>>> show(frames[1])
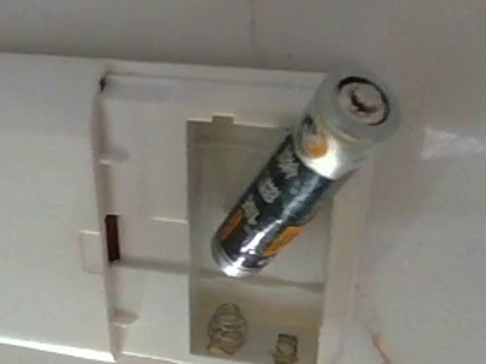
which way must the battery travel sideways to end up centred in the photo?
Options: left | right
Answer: left
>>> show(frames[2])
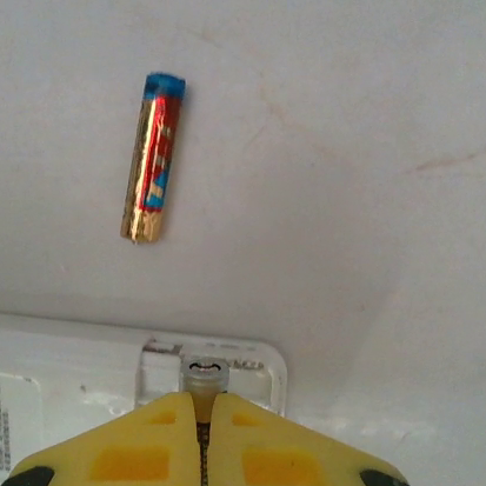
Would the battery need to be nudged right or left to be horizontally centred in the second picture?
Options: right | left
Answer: right
